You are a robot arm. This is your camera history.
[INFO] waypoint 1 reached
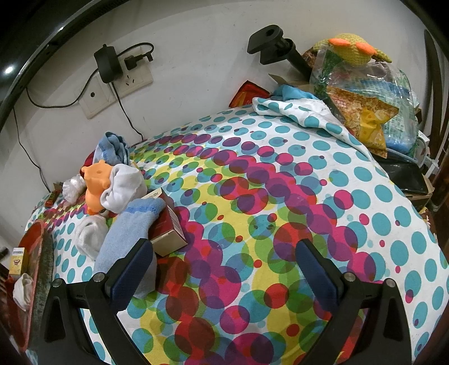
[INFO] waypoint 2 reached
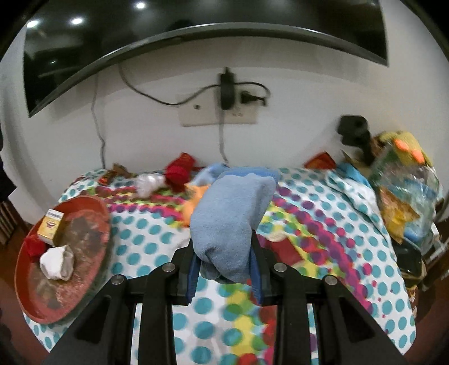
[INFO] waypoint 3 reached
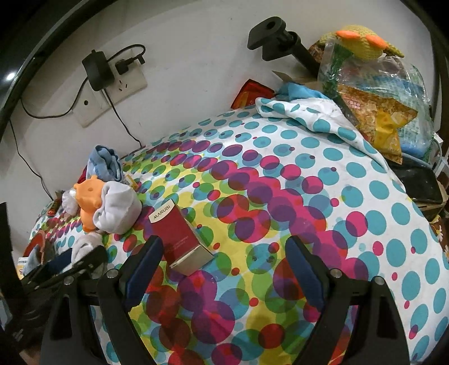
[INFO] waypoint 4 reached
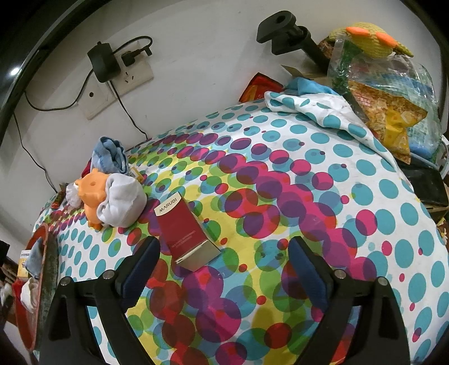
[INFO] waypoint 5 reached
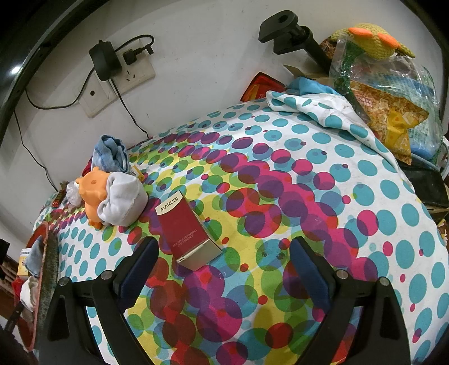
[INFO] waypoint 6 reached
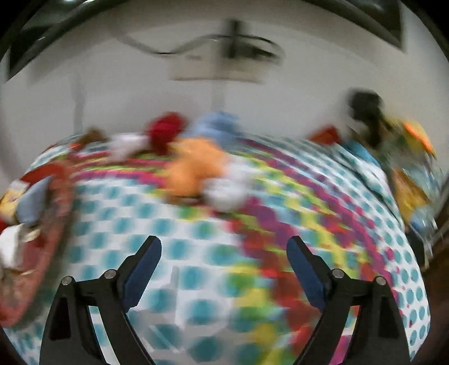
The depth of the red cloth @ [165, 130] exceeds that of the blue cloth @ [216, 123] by fifty-eight millimetres.
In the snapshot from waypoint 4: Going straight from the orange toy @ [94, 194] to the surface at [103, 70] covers one hundred ninety-six millimetres.
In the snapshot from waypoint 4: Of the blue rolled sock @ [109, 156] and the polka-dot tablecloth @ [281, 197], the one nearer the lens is the polka-dot tablecloth.
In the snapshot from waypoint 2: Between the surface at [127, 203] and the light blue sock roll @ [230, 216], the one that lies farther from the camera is the surface at [127, 203].
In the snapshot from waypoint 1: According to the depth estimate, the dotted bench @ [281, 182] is one hundred seventy-four millimetres from the camera.
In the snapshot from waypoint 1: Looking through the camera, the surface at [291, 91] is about two hundred seventy-four millimetres away.
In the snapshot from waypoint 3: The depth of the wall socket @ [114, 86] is two hundred thirty millimetres.
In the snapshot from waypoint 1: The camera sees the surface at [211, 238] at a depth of one hundred fifty-one millimetres.
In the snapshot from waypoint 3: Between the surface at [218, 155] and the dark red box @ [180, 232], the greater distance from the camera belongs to the surface at [218, 155].
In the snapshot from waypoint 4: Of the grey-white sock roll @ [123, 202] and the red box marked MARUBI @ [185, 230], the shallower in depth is the red box marked MARUBI.
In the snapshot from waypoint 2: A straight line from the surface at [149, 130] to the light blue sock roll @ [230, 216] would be three hundred eighty-two millimetres long.
